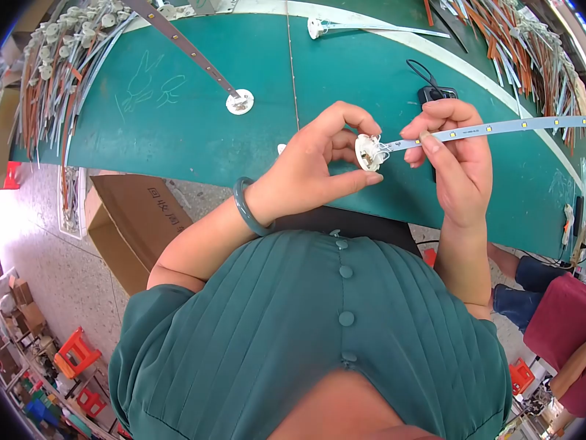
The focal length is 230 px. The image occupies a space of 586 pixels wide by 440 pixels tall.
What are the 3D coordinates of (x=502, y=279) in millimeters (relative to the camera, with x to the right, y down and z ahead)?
(1538, 443, 1066)

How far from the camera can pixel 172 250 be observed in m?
0.268

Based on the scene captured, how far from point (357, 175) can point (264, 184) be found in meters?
0.087

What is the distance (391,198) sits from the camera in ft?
1.026

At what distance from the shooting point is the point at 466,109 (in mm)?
118

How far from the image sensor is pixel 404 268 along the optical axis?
193 millimetres

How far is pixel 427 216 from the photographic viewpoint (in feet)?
1.020

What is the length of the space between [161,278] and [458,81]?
1.865 feet

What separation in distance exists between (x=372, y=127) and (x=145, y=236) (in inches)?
30.49

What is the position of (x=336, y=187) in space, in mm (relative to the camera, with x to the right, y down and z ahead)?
(39, -29, 197)

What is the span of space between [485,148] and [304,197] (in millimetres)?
166

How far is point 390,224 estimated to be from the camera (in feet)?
1.101

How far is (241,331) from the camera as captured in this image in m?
0.155

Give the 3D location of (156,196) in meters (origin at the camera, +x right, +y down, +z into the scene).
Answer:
(-0.623, -0.106, 0.892)

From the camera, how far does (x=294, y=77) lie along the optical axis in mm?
271

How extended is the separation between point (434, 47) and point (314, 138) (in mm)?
335

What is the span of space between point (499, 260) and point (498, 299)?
39.2 cm

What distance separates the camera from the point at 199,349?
5.58 inches
